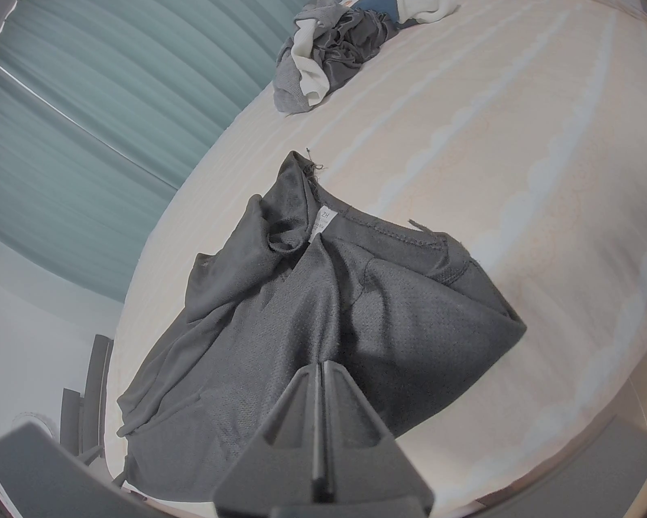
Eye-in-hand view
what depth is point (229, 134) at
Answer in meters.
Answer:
0.774
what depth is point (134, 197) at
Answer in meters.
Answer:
1.278
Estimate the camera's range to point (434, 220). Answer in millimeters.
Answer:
110
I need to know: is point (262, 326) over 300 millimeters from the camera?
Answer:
no
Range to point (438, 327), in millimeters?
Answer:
78
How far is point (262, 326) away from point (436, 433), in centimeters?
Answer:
11.2
